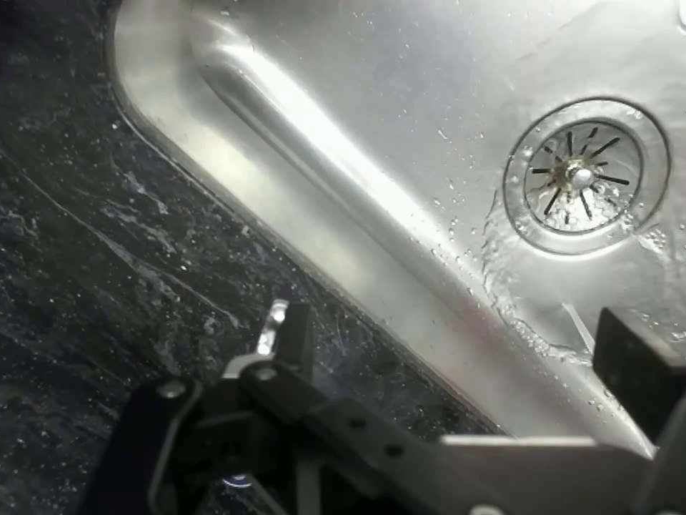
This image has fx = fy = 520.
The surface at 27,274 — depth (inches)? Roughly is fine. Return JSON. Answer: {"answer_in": 10}
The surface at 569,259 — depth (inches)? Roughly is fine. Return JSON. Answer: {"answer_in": 15}
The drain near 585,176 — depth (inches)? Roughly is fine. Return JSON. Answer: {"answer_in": 14}
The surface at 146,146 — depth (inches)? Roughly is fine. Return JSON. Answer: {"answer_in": 9}
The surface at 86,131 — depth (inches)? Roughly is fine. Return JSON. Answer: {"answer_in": 9}
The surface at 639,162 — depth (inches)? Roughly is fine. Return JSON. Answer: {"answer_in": 14}
